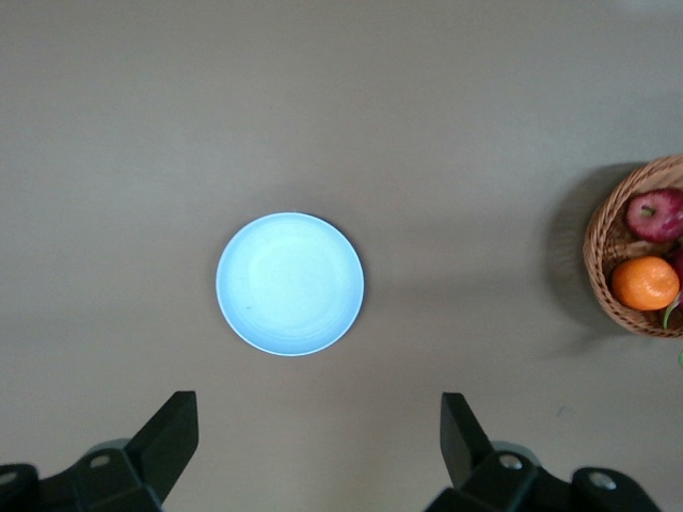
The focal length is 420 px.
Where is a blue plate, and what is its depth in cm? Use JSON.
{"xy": [290, 283], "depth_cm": 57.4}
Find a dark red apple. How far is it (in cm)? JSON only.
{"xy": [655, 210], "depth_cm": 52.0}
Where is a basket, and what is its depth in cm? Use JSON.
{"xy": [610, 244], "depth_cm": 57.6}
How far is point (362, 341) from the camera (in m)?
0.600
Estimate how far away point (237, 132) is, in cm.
55.1
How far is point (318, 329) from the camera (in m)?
0.581
